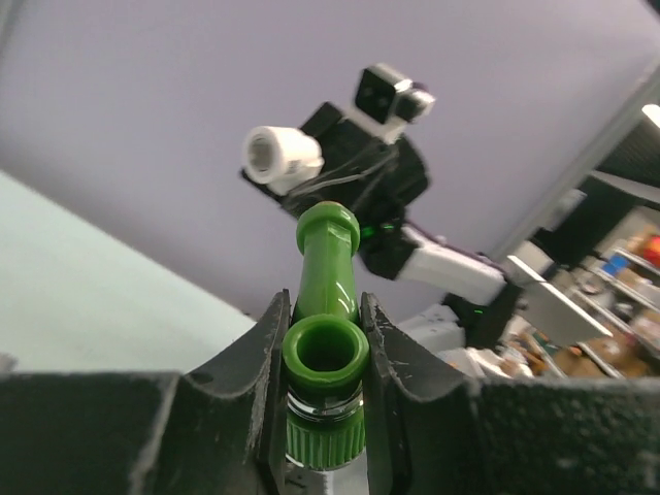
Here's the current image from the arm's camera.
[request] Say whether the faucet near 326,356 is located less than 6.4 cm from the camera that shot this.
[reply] No.
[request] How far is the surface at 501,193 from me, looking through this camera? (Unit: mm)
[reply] 853 mm, roughly.
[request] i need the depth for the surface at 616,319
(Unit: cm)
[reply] Approximately 372 cm.
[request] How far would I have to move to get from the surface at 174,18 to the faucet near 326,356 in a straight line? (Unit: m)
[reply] My estimate is 0.79 m.
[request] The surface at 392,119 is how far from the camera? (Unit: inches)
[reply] Roughly 15 in from the viewpoint.
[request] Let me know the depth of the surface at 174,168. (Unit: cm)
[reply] About 81 cm.
